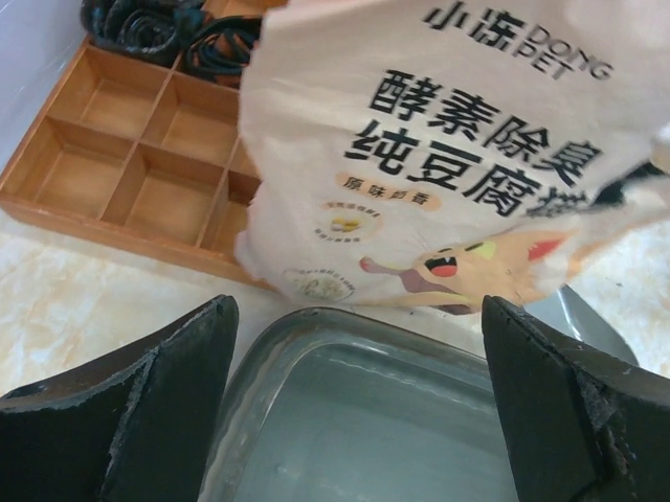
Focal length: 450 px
dist the bag near (x=472, y=157) to point (x=354, y=73)	6.2 cm
which farther the bag near (x=472, y=157) vs point (x=383, y=445)	point (x=383, y=445)
deeper of point (x=467, y=124) and point (x=418, y=207)	point (x=418, y=207)
point (x=388, y=384) distance from viewpoint	41.6 cm
point (x=545, y=223) / point (x=467, y=124) distance	7.8 cm
camera-to-point (x=475, y=333) distance	44.9 cm
